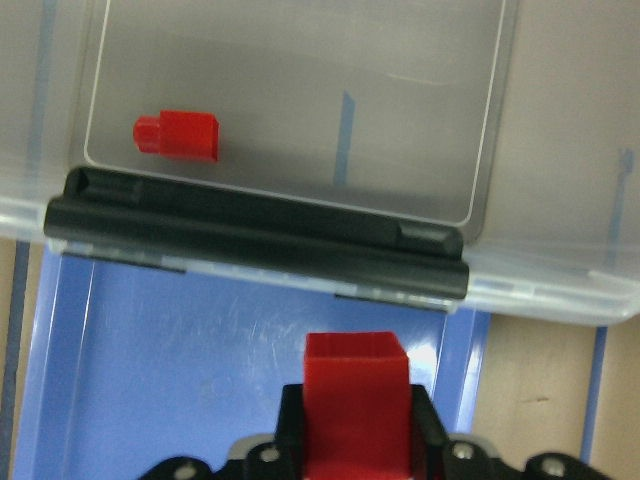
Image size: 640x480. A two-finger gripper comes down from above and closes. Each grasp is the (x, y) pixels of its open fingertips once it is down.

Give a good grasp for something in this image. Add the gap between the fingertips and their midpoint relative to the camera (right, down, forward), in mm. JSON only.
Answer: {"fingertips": [[179, 176], [181, 106]], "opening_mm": 53, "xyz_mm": [-109, -74, 351]}

